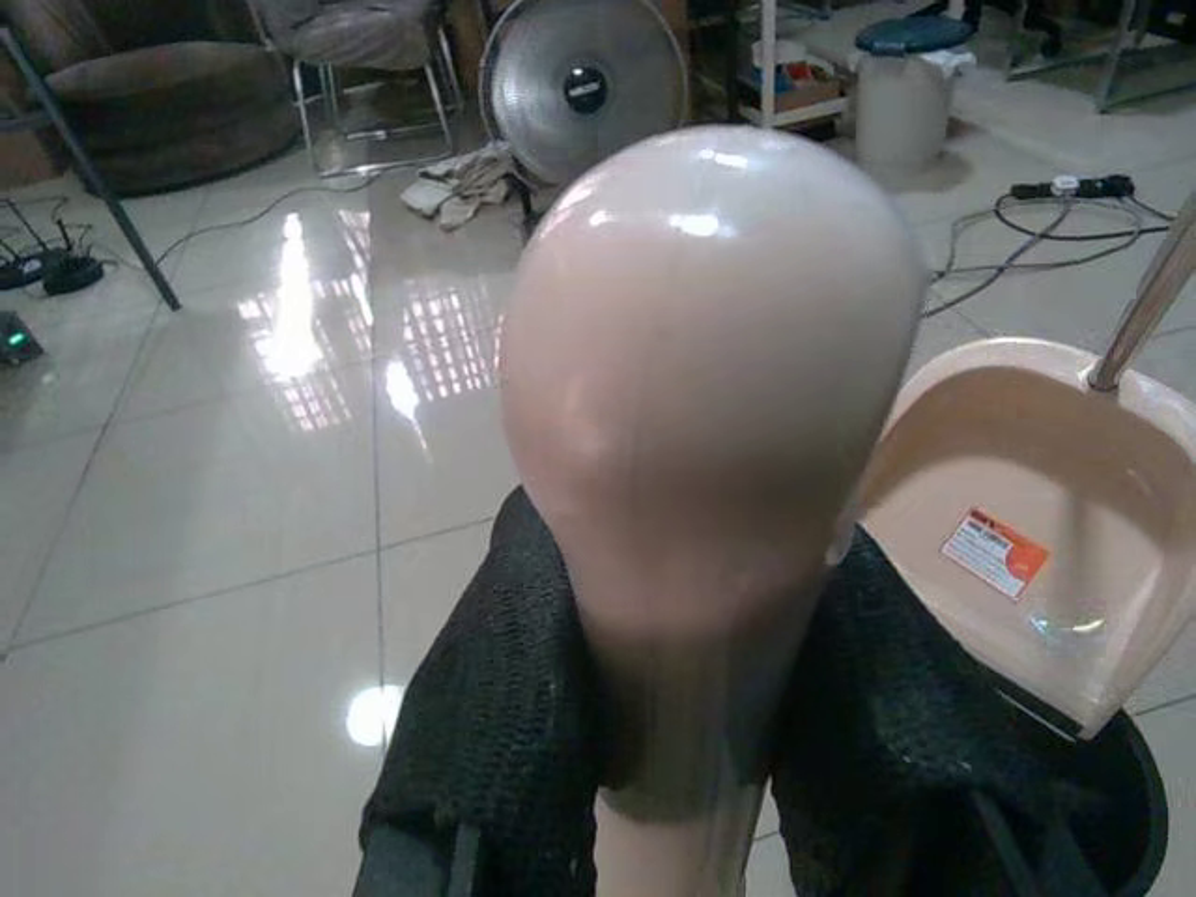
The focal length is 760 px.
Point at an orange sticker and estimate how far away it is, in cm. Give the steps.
Pixel: (991, 554)
Endpoints: (978, 578), (1010, 530)
Size in pixels = sqrt((1010 - 978)^2 + (578 - 530)^2) = 58 px
Physical size ≈ 4.1 cm
Distance = focal length * physical size / size in pixels = 760 * 4.1 / 58 = 53.7 cm
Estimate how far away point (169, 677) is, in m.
0.909
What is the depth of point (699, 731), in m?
0.067
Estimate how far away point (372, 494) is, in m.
1.096
